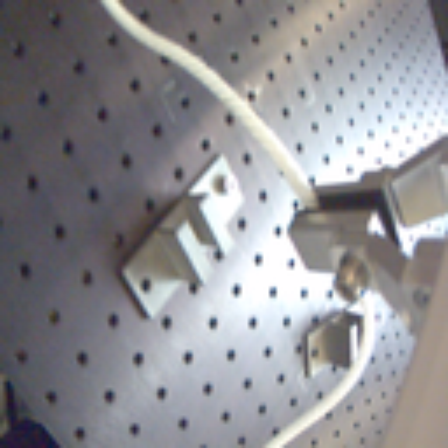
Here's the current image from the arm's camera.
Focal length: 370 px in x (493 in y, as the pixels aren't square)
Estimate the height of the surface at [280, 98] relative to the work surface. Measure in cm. 0.0 centimetres.
